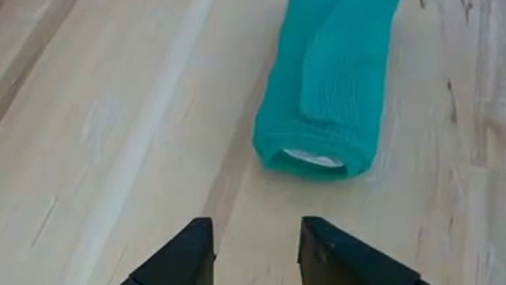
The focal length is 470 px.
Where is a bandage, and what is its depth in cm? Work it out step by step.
Location: (327, 64)
Edge pixels: (276, 52), (385, 78)
Span in pixels = √((385 − 276)² + (78 − 52)²) = 112 px
Real span ≈ 4.6 cm
Depth = focal length × real span ÷ span in pixels = 470 × 4.6 ÷ 112 = 19.3 cm
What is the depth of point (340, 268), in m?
0.077
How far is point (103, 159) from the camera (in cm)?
20.7
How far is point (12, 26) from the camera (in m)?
0.253
